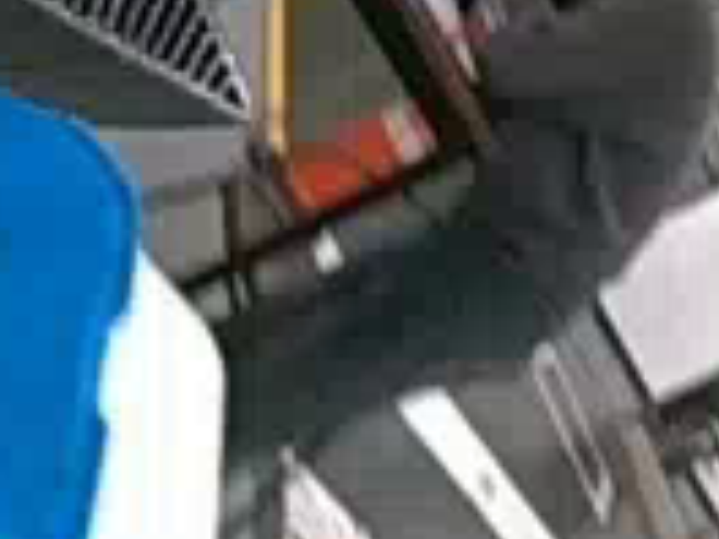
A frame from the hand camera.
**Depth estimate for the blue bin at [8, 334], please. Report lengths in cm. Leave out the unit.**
65.3

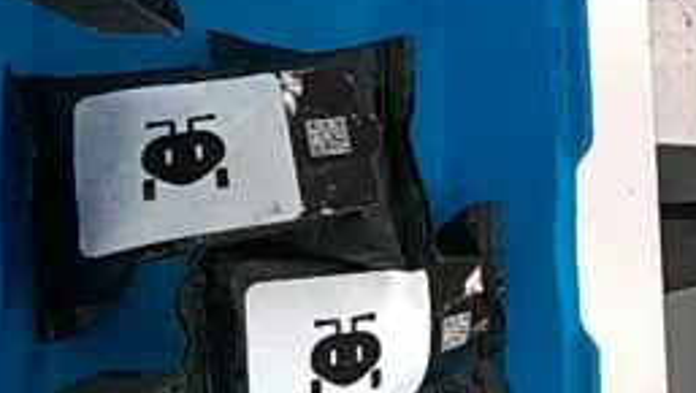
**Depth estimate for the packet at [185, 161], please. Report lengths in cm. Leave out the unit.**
18.5

